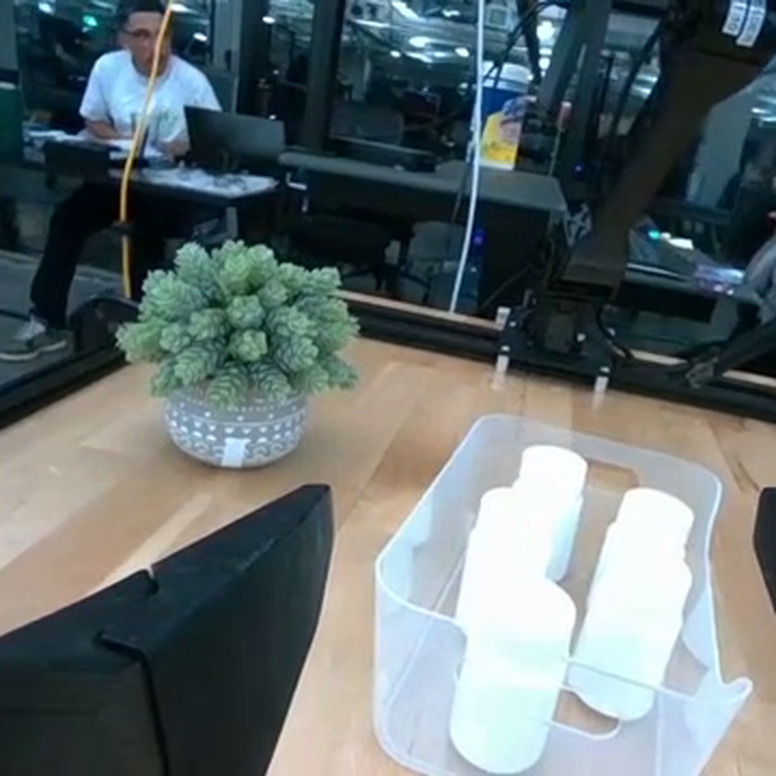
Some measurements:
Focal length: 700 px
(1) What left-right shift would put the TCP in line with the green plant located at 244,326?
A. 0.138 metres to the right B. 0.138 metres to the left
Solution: B
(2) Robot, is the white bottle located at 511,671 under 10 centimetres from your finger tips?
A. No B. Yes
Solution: A
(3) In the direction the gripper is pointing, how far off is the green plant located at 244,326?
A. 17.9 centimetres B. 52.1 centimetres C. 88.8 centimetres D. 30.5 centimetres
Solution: D
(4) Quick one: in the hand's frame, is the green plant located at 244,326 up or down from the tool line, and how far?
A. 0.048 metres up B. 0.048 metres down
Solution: B
